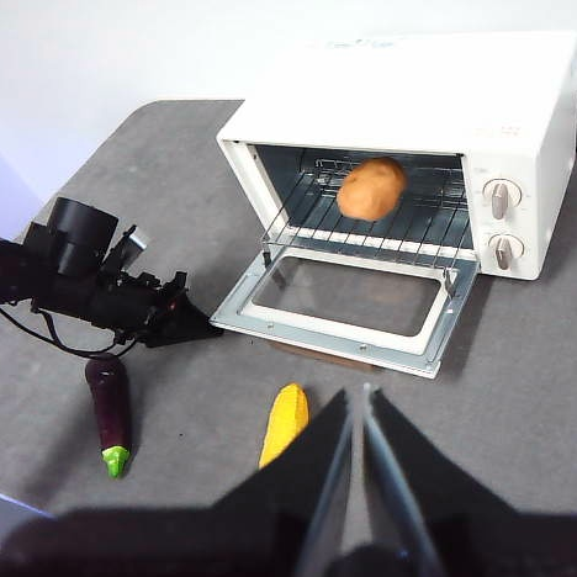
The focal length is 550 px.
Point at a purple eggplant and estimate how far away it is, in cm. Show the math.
Pixel: (110, 413)
Edges: (102, 356), (125, 470)
Span in the image = √((125 − 102)² + (470 − 356)²) = 116 px
True span ≈ 14.5 cm
Depth = focal length × true span / span in the image = 550 × 14.5 / 116 = 68.8 cm
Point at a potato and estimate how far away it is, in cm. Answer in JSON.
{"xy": [370, 188], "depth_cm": 61.2}
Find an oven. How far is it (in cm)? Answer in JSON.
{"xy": [428, 88], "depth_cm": 59.3}
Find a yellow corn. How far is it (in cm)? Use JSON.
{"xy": [284, 422], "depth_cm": 57.3}
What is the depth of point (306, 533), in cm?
7.2
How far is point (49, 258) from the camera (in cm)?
55.8
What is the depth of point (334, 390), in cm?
62.8
